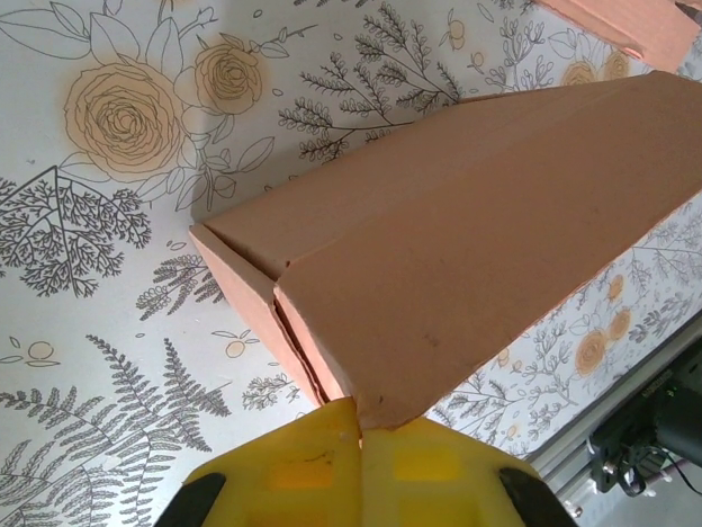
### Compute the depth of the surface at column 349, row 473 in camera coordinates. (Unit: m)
0.064 metres

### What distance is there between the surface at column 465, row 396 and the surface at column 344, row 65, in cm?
21.4 centimetres

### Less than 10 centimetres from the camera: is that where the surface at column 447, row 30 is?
nope

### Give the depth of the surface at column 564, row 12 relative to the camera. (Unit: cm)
25.1 centimetres

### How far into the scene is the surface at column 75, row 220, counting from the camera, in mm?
158 millimetres

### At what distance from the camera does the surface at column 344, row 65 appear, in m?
0.195 metres

